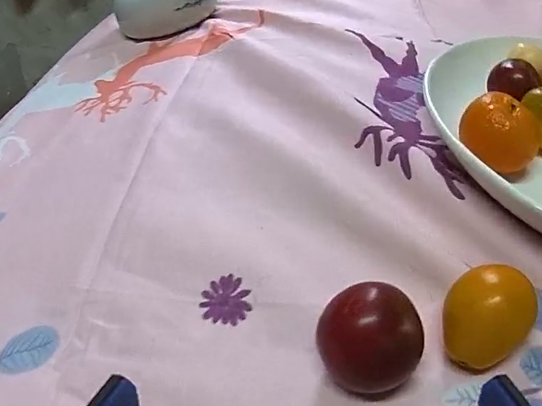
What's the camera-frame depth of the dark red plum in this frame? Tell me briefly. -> Estimated at 14.1 cm.
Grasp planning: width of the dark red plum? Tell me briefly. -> It's about 3.8 cm across.
